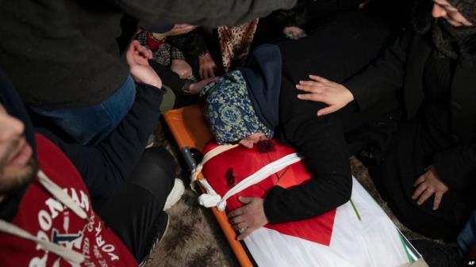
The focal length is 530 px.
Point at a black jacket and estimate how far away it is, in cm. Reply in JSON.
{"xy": [324, 127], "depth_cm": 168.6}
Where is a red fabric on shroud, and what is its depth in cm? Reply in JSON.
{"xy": [282, 179], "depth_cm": 181.5}
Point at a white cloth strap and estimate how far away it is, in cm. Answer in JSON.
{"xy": [244, 182], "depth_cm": 183.0}
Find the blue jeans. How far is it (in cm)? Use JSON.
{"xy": [94, 116], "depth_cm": 159.0}
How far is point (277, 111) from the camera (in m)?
1.709
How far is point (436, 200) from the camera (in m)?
1.861
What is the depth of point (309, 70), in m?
1.749
